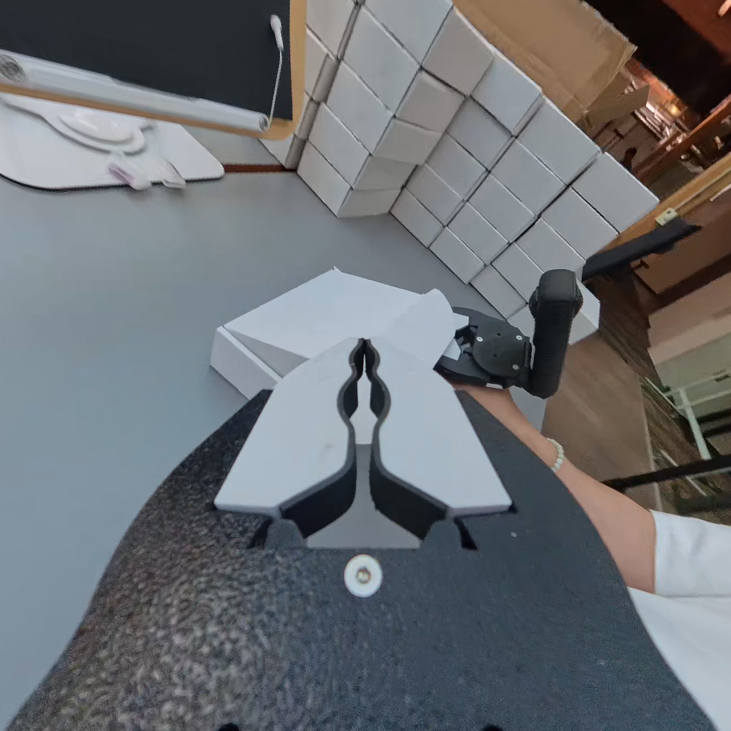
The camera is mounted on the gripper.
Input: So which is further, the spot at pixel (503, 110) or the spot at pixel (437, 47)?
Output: The spot at pixel (503, 110), it's more distant.
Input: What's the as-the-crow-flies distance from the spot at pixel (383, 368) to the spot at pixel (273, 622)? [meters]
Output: Roughly 0.072 m.
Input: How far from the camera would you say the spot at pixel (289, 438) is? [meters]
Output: I'd estimate 0.078 m.
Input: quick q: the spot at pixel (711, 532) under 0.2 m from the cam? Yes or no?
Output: No
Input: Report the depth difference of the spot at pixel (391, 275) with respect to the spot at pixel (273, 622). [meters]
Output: About 0.458 m.
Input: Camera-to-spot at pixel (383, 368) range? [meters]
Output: About 0.104 m.
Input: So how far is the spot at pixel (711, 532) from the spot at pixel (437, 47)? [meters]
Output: 0.620 m
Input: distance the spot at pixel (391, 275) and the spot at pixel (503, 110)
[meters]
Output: ~0.282 m
